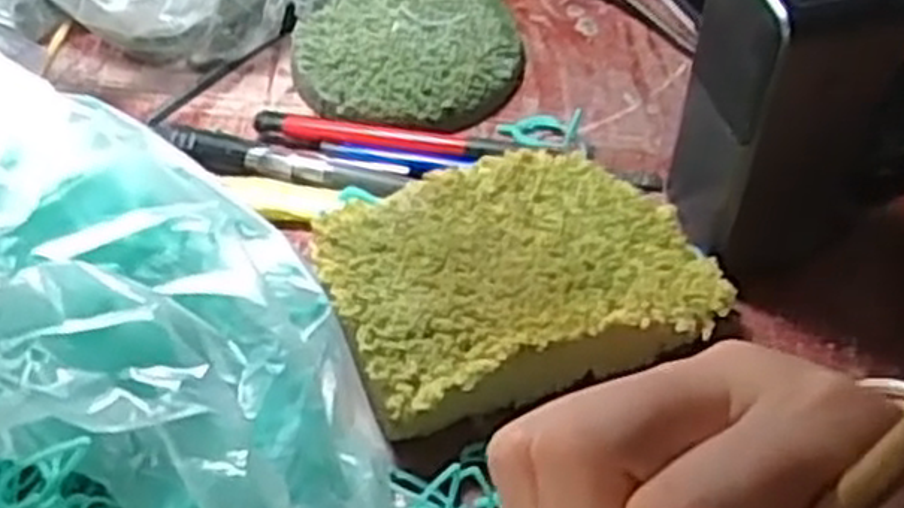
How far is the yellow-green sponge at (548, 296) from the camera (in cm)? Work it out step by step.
Edge pixels: (363, 382), (717, 264)
Actual span ≈ 13.9 cm
Span in the image = √((717 − 363)² + (382 − 264)²) = 373 px
Focal length ≈ 1070 px
Distance = focal length × actual span ÷ span in the image = 1070 × 13.9 ÷ 373 = 39.9 cm
